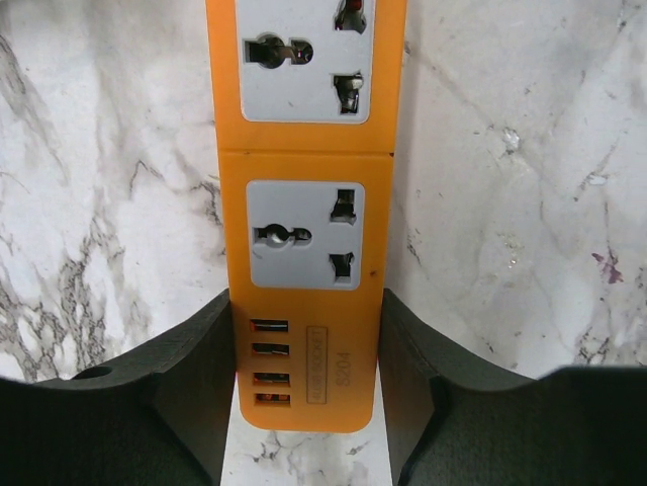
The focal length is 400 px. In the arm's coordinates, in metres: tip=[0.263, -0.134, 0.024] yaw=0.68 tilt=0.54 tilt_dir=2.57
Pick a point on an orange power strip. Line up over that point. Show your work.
Orange power strip: at (306, 162)
Spot straight below the gripper: (308, 298)
Error right in the picture ≈ 0.007 m
Error up in the picture ≈ 0.055 m
Picture right, in the arm's axes = (cos(yaw), sin(yaw)) = (cos(0.68), sin(0.68)) = (0.778, 0.629)
Picture up, in the arm's axes = (-sin(yaw), cos(yaw)) = (-0.629, 0.778)
Move = error right × picture right + error up × picture up = 0.007 × (0.778, 0.629) + 0.055 × (-0.629, 0.778) = (-0.029, 0.047) m
Target = tip + move = (0.263, -0.134) + (-0.029, 0.047) = (0.234, -0.087) m
Length of the move = √((-0.029)² + 0.047²) = 0.055 m
Already lined up (within 0.02 m)? 0.055 ≥ 0.02, so no
